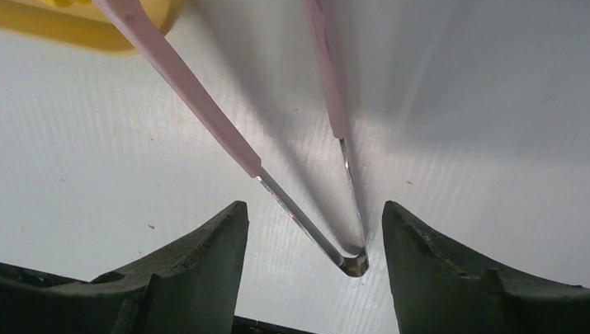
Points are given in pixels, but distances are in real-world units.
How far would I have to move to get from the point at (336, 147) to the point at (234, 167) in a straight line?
Answer: 5.4 centimetres
Please compute the straight-line distance between the point at (344, 95) and the point at (252, 249).
Answer: 11.2 centimetres
Where along the depth axis is the point at (336, 147), counting from the camera?
Answer: 16.9 centimetres
What distance separates the point at (234, 167) from the camera?
Answer: 18.7 centimetres
Work out how far the point at (252, 249) is from the camera's viewpoint.
Answer: 21.6 centimetres
Determine whether the point at (174, 167) or the point at (344, 95) is closer to the camera.
Answer: The point at (344, 95)
